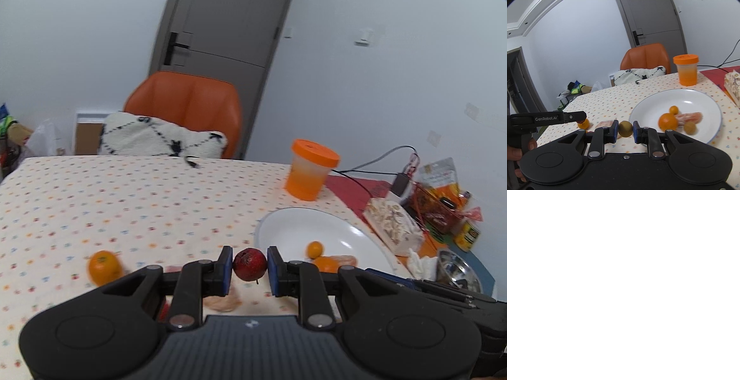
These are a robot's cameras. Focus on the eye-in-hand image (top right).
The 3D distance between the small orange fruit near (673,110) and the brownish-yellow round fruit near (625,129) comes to 159 mm.
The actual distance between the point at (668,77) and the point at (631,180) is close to 504 mm.
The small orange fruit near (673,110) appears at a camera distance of 238 mm.
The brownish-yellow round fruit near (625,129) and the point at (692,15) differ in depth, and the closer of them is the brownish-yellow round fruit near (625,129).
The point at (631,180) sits 39 mm from the camera.
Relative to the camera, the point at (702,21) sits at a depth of 726 mm.
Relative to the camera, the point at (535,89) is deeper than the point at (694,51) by 737 mm.
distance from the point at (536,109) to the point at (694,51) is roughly 3611 mm
